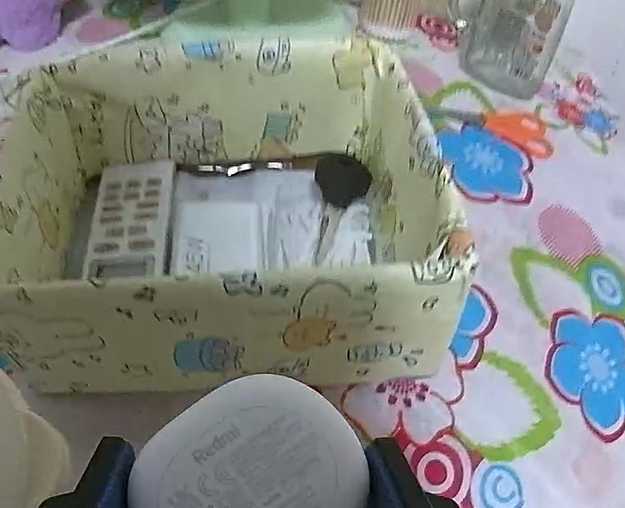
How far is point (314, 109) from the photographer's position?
29.6cm

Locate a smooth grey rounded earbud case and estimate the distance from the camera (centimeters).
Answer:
[252,485], 9.7 centimeters

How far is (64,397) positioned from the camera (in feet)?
0.77

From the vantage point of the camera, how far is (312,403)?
0.11 metres

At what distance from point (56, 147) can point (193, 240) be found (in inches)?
3.67

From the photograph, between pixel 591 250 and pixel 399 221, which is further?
pixel 591 250

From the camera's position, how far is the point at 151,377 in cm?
22.0

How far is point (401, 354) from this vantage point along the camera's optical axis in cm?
22.3

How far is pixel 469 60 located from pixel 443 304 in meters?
0.33

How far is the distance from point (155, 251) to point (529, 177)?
27.6 centimetres

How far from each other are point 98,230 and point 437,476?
8.59 inches

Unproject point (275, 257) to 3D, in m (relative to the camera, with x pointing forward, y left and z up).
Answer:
(0.278, 0.020, -0.002)

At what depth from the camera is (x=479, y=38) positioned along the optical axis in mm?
418

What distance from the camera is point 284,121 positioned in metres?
0.30

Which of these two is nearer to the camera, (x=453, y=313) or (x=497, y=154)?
(x=453, y=313)

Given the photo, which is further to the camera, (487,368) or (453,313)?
(487,368)

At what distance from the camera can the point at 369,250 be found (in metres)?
0.28

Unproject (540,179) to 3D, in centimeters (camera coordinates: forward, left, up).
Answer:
(37.3, -17.5, 6.0)
